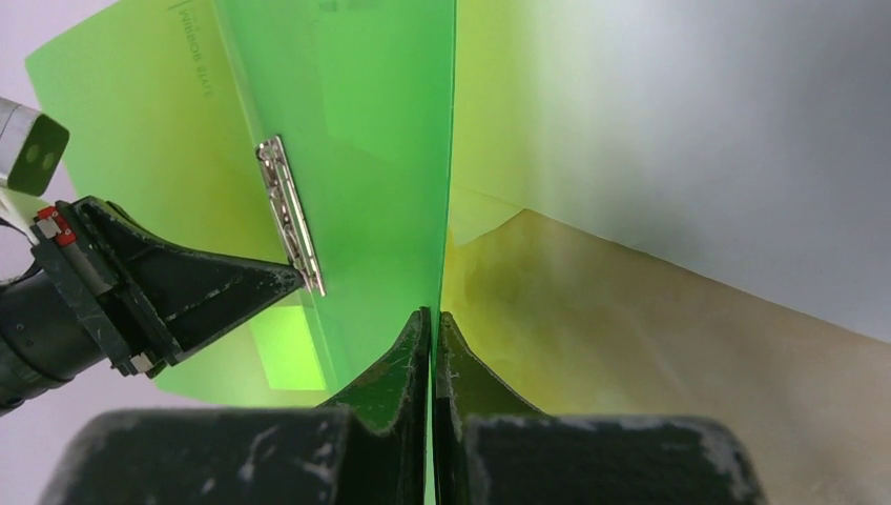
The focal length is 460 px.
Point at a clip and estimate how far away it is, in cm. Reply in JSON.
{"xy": [289, 216], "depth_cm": 29.0}
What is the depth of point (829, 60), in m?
0.063
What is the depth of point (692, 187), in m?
0.084
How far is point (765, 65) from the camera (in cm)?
6.9
